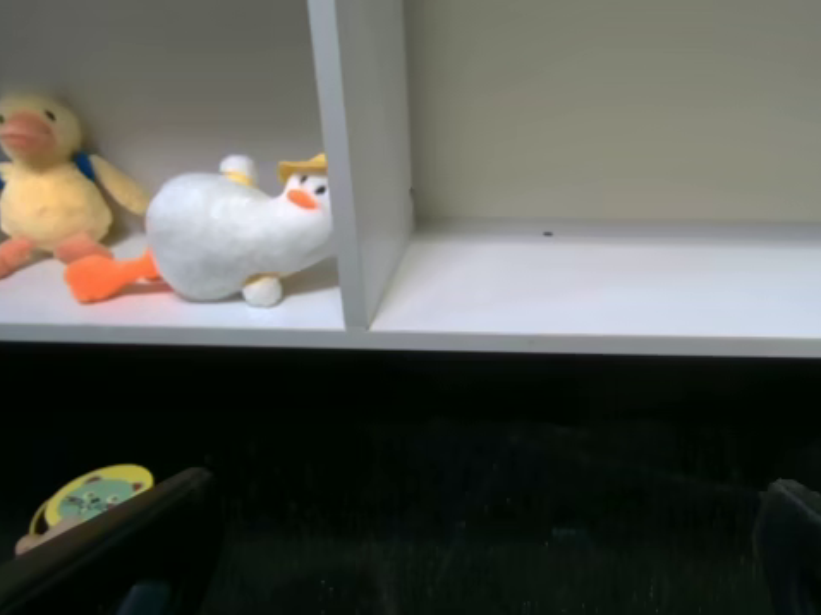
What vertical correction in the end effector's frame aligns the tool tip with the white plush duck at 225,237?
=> Down by 3.9 centimeters.
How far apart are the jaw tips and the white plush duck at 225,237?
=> ~27.1 centimeters.
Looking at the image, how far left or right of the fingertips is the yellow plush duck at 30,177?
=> Left by 31.9 centimeters.
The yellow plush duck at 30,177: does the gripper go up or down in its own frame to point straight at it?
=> Down.
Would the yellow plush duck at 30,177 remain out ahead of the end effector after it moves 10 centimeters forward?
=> Yes.
